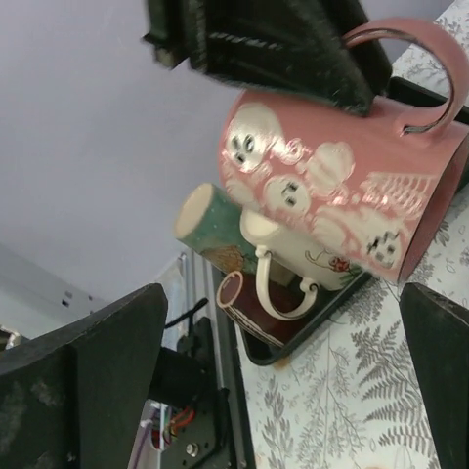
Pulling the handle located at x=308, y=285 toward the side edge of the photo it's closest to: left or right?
Right.
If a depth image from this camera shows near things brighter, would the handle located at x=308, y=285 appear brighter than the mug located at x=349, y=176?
No.
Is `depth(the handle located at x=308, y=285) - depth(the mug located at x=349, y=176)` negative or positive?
Positive.
